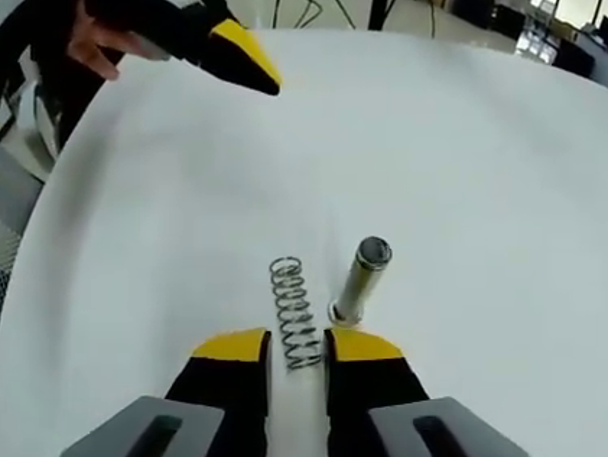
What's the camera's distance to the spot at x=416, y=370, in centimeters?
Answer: 12.5
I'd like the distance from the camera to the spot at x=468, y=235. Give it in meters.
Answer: 0.173
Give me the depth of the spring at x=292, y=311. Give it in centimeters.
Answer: 14.0
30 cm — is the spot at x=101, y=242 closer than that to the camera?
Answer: yes
